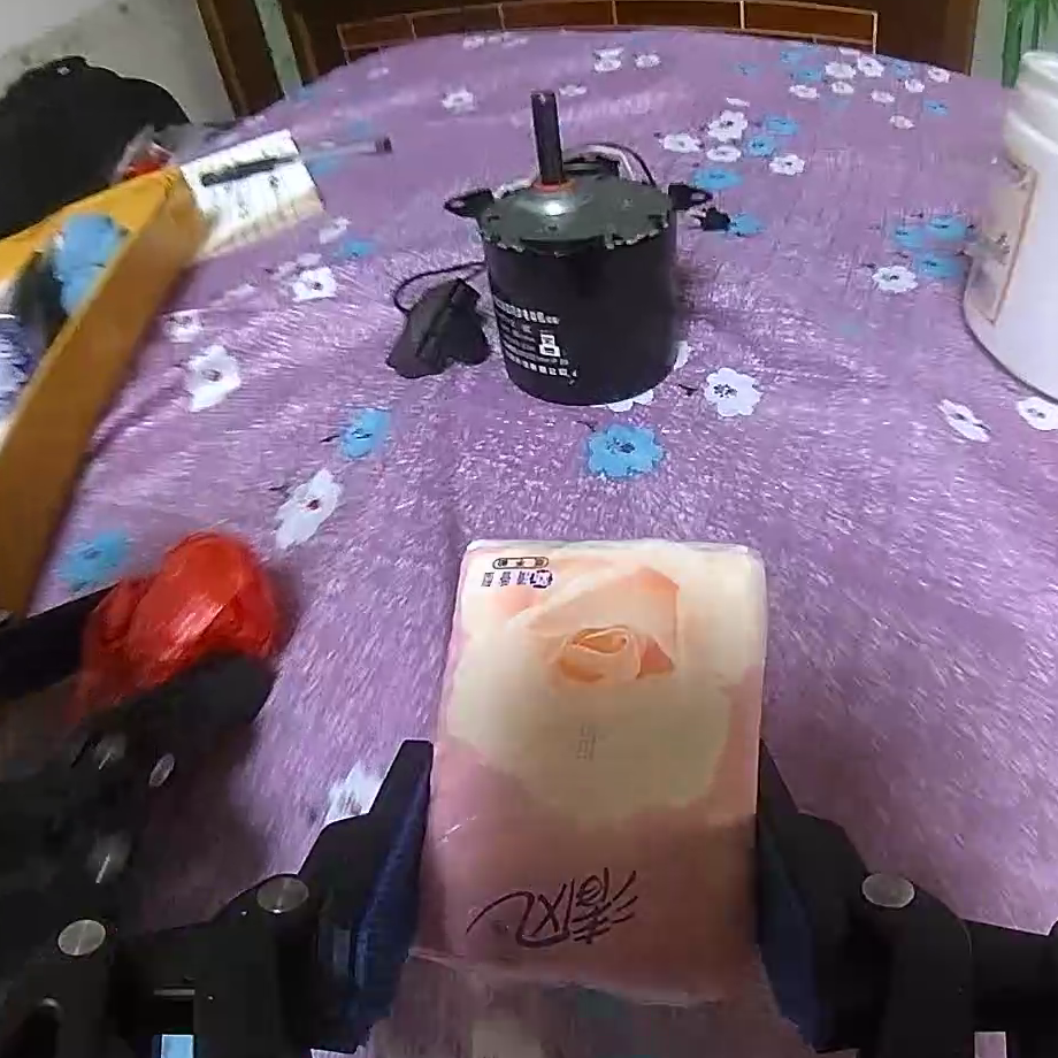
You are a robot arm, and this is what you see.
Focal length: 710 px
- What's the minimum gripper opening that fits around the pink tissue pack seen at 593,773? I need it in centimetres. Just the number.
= 4.9
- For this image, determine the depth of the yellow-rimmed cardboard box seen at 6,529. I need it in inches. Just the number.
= 7.2
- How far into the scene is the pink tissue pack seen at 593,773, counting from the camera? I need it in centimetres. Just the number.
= 10.1
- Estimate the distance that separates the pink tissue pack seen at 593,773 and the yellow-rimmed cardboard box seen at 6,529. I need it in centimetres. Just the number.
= 21.6
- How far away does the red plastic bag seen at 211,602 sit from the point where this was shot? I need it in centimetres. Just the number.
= 14.1
